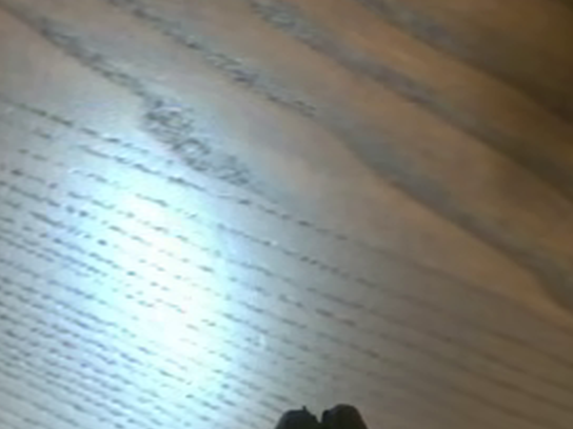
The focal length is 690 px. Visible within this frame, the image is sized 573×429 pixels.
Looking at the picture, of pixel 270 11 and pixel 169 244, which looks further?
pixel 169 244

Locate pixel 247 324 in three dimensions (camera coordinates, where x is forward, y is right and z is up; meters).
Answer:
(0.161, -0.009, -0.026)

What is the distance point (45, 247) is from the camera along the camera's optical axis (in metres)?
0.163

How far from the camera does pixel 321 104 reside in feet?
0.451

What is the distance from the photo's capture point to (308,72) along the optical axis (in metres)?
0.136

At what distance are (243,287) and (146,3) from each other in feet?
0.213

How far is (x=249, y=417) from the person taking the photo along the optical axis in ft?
0.558

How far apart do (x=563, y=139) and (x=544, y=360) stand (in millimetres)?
50

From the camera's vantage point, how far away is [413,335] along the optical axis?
0.501 feet

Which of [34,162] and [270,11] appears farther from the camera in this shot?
[34,162]

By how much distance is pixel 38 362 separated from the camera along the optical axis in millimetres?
177

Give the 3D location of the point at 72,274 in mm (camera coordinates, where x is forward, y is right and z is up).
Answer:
(165, -51, -14)

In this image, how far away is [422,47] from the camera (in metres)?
0.130

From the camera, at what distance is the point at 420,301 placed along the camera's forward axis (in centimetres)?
14.9

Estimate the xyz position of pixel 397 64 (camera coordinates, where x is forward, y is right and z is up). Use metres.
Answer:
(0.132, 0.022, 0.029)

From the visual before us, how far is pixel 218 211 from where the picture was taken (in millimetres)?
151

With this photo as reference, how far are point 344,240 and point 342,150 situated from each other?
20mm

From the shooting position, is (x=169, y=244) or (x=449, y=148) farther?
(x=169, y=244)

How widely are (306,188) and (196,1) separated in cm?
4.4

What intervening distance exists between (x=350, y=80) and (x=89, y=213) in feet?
0.221
